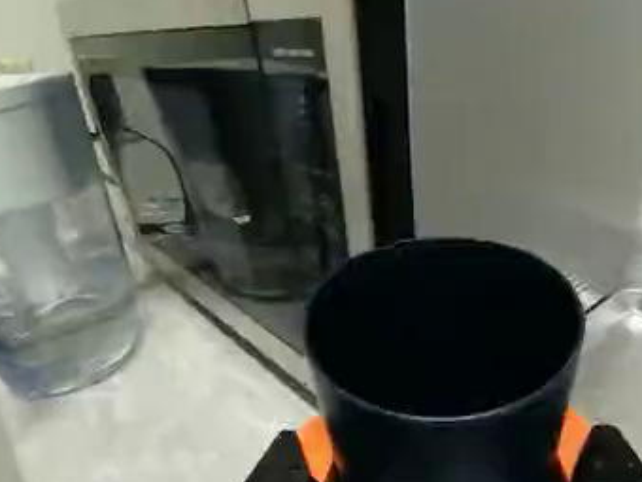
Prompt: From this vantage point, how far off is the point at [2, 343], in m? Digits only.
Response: 0.442

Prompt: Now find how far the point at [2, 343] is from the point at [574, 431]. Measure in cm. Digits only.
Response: 46.5

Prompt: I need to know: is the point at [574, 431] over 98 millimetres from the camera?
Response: Yes

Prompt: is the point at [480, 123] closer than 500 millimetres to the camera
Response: Yes

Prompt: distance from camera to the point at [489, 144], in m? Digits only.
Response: 0.262

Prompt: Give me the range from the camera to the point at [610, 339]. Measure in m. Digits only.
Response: 0.415

